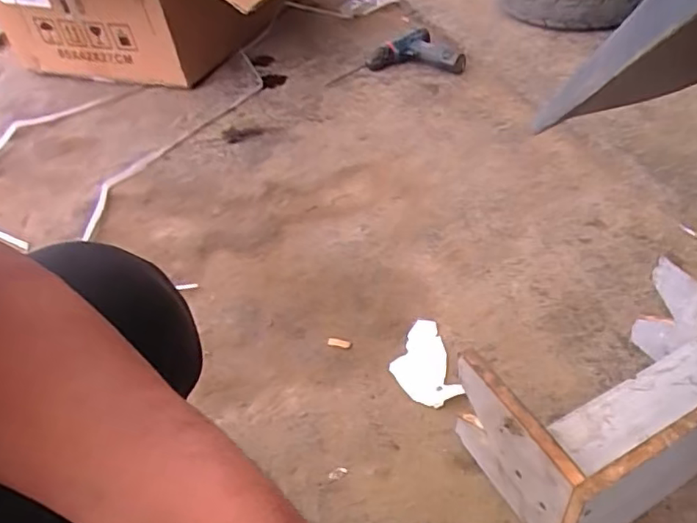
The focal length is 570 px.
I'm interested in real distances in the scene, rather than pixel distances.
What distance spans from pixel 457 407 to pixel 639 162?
62.6cm

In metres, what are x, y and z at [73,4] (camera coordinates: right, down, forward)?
(-0.549, -0.518, 1.352)

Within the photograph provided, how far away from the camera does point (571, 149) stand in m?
1.093

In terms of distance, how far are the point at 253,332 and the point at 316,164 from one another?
444mm

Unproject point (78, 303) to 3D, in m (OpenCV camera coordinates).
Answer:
(-0.131, 0.023, 0.307)

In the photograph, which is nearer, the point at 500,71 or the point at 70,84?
the point at 500,71

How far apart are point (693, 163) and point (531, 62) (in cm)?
46.4

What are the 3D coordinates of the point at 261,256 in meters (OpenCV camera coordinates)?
(-0.131, -0.004, 0.942)

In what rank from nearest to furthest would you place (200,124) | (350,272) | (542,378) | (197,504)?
(197,504) < (542,378) < (350,272) < (200,124)

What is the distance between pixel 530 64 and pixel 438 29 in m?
0.333

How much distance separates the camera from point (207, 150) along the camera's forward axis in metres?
1.208

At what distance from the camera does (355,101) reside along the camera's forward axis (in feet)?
4.292

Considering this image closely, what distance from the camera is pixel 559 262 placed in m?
0.857

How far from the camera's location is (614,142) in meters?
1.046

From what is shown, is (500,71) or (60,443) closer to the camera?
(60,443)

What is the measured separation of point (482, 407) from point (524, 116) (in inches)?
31.46

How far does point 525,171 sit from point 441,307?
39.0 cm

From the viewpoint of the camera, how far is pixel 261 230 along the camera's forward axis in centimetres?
99.0

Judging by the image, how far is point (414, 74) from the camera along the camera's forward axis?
138.0 centimetres

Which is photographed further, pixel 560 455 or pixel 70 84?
pixel 70 84

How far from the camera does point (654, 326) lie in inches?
26.80

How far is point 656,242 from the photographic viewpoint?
88.8cm

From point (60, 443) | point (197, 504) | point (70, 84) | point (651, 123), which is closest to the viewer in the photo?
point (197, 504)
